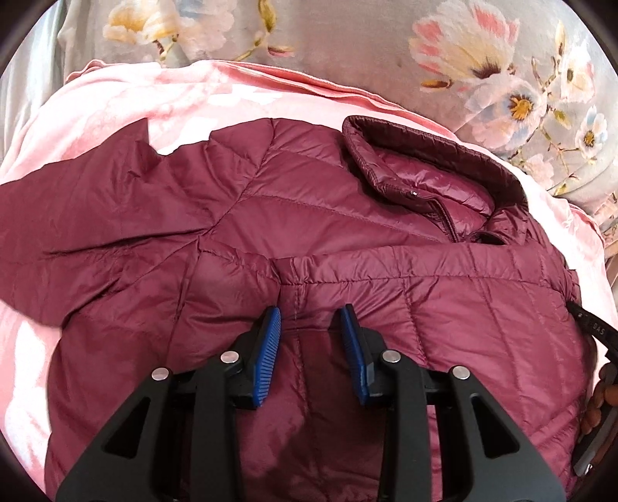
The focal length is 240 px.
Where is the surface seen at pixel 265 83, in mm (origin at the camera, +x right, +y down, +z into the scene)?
(-71, -273, 313)

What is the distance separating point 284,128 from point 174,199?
0.124m

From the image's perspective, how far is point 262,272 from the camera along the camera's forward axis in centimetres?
11.9

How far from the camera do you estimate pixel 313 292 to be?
11.6cm

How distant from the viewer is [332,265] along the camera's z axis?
0.124 metres

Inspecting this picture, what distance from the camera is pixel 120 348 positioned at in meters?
0.077

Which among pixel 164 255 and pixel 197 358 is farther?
pixel 164 255

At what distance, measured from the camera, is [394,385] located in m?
0.062

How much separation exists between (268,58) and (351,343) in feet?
1.377

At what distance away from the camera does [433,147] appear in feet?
0.672

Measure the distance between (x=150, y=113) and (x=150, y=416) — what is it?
0.310 metres

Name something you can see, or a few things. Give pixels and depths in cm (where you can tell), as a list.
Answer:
- pink blanket (116,104)
- maroon quilted jacket (348,232): 14.4 cm

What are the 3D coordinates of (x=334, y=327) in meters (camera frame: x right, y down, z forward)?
(0.012, 0.036, 0.107)

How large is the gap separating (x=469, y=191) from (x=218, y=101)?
0.339 m

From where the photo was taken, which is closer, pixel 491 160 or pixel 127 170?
pixel 127 170

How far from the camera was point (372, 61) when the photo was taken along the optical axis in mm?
269

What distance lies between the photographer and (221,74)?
0.300 metres
